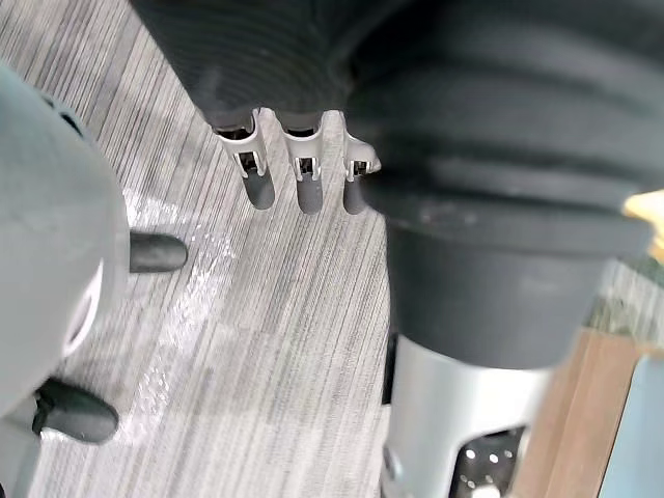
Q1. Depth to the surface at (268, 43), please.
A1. 6.5 centimetres.

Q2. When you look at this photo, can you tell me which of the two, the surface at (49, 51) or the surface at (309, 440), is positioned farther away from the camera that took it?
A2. The surface at (309, 440).

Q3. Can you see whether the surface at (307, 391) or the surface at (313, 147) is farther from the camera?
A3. The surface at (307, 391).

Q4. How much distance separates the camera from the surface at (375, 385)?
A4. 67.6 centimetres.

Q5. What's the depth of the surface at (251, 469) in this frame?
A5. 59.3 centimetres.

